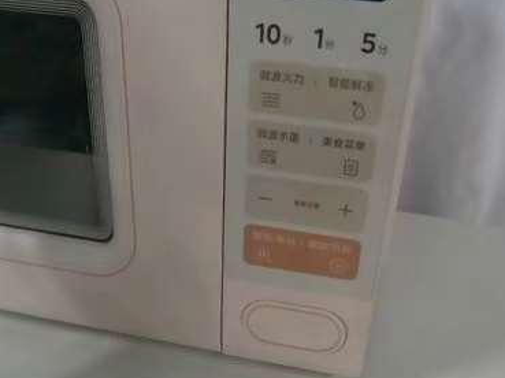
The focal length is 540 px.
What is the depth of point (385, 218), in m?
0.254
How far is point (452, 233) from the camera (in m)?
0.501
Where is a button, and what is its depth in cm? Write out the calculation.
Pixel: (296, 326)
Edges: (242, 317), (344, 334)
Span in pixels = sqrt((344 - 242)^2 + (334 - 317)^2) = 103 px
Physical span ≈ 5.6 cm
Distance from the camera = focal length * physical span / span in pixels = 540 * 5.6 / 103 = 29.4 cm
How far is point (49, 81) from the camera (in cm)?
26.2
